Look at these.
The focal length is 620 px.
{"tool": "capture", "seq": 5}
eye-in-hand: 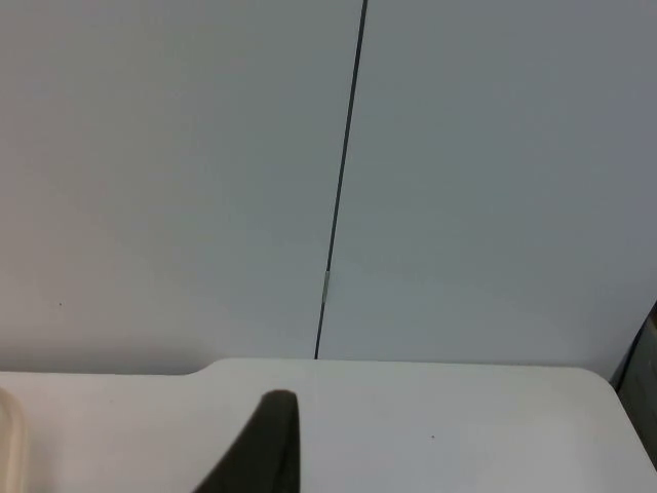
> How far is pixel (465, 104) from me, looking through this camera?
0.570 m
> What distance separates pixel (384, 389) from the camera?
0.751 m
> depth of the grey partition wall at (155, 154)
0.584 m
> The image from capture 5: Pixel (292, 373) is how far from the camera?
0.757 m
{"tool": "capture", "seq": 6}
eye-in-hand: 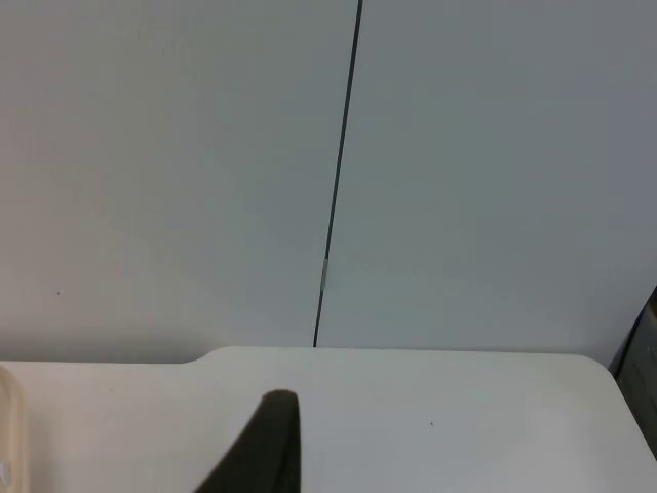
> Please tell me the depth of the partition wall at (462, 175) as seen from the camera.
0.624 m
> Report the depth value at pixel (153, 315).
0.721 m
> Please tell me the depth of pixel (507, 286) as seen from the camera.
0.729 m
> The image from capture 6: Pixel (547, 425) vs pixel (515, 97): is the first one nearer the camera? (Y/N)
N
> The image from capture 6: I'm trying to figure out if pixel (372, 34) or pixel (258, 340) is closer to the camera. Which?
pixel (372, 34)
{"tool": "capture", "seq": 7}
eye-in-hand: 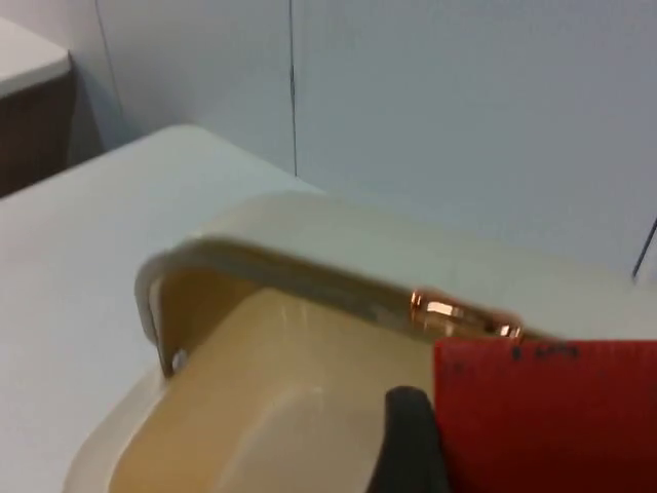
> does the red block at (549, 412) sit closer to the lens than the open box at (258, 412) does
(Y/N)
Y
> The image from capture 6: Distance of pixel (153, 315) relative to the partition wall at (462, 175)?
0.378 m
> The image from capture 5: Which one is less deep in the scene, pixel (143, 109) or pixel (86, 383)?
pixel (143, 109)
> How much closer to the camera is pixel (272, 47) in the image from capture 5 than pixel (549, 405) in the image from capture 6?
0.214 m
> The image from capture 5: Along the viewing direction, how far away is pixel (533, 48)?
0.542 m
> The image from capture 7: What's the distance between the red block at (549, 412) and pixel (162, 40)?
0.834 m
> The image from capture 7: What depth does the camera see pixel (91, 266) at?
0.636 m
